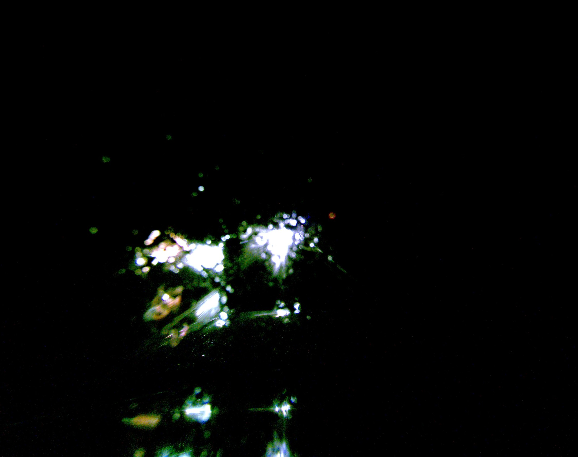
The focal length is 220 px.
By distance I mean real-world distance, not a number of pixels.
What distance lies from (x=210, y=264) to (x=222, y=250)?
25.4 inches

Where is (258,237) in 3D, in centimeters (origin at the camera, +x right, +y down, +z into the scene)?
(-561, 173, 3517)

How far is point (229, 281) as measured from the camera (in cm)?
674

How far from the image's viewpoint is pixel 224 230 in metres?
9.47

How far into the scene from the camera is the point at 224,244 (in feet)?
26.1

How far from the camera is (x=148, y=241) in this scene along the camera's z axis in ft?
130

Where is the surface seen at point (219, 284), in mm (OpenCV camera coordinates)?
(-2056, 1563, 6006)

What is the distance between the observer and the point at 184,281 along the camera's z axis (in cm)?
714

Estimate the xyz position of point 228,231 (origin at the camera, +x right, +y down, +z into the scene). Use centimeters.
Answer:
(-287, 16, 962)

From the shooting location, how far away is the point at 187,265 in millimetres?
7351

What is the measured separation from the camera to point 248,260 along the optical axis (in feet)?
33.1

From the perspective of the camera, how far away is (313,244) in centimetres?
2028

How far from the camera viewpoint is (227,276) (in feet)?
22.1

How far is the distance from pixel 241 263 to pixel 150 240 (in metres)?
41.7
